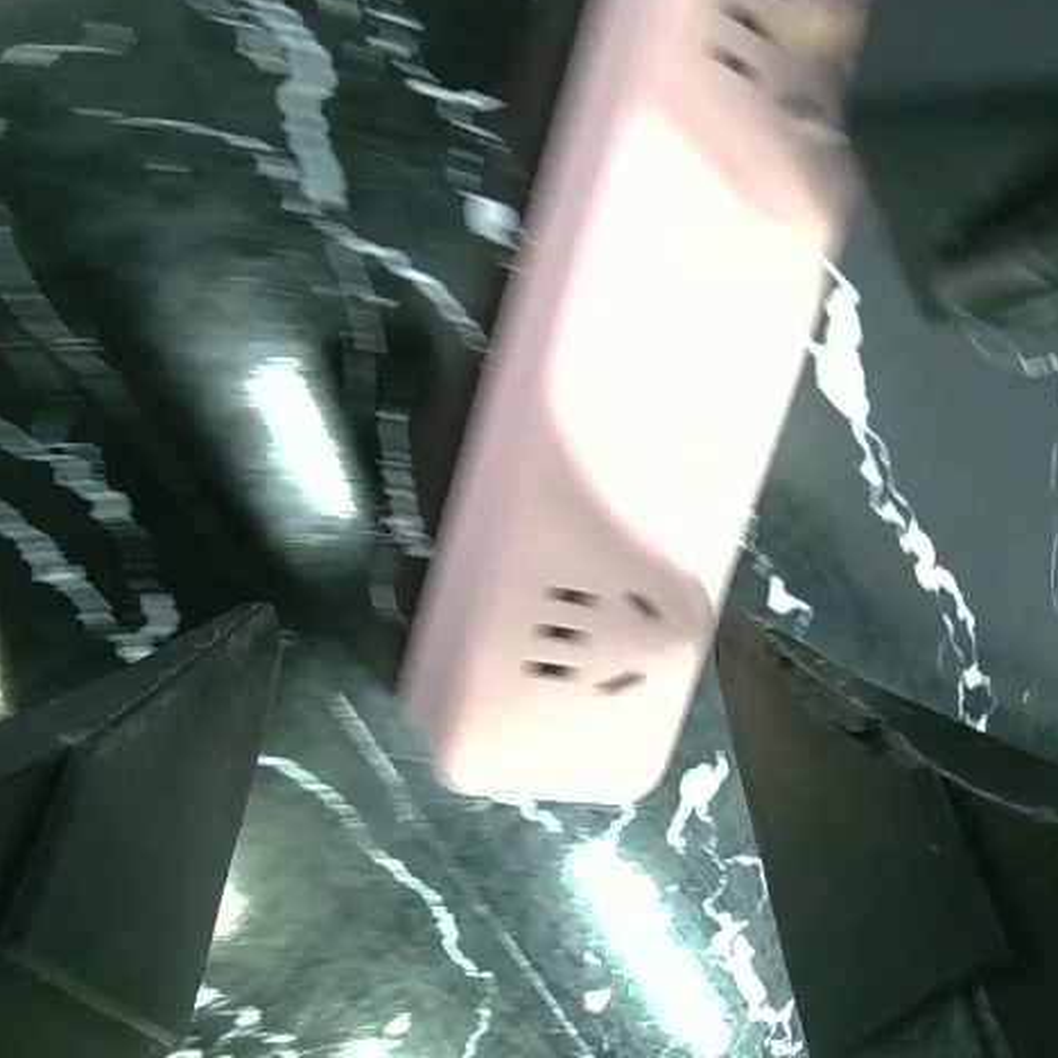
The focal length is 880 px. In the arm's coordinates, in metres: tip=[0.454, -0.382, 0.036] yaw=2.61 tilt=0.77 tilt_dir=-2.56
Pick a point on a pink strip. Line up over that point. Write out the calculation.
Pink strip: at (661, 405)
Where the gripper would land: (494, 638)
Offset right in the picture ≈ 0.023 m
Offset up in the picture ≈ 0.040 m
Picture right, in the arm's axes = (cos(yaw), sin(yaw)) = (cos(2.61), sin(2.61)) = (-0.862, 0.507)
Picture up, in the arm's axes = (-sin(yaw), cos(yaw)) = (-0.507, -0.862)
Move = offset right × picture right + offset up × picture up = 0.023 × (-0.862, 0.507) + 0.040 × (-0.507, -0.862) = (-0.040, -0.023) m
Goal = tip + move = (0.454, -0.382) + (-0.040, -0.023) = (0.414, -0.405) m
Length of the move = √((-0.040)² + (-0.023)²) = 0.046 m
Already lined up (within 0.02 m)? 0.046 ≥ 0.02, so no
